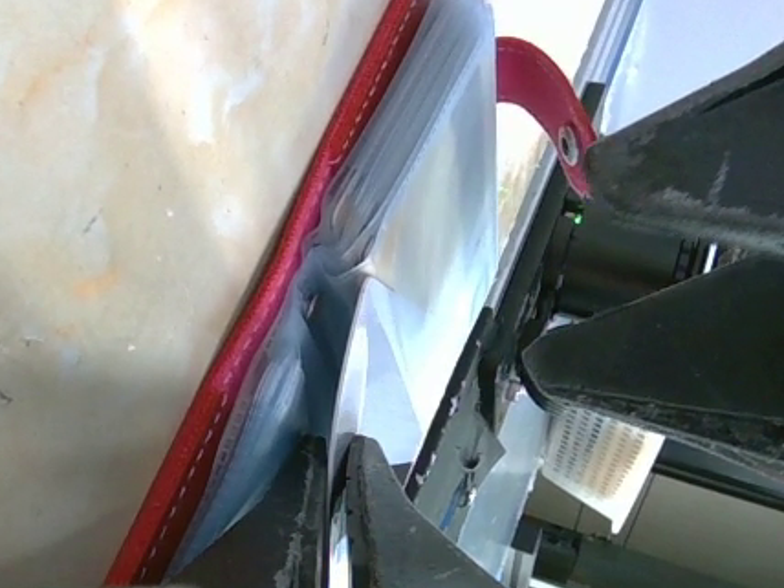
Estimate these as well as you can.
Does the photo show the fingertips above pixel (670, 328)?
no
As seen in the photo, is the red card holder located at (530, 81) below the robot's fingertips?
no
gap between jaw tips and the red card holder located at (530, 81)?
approximately 0.100 m
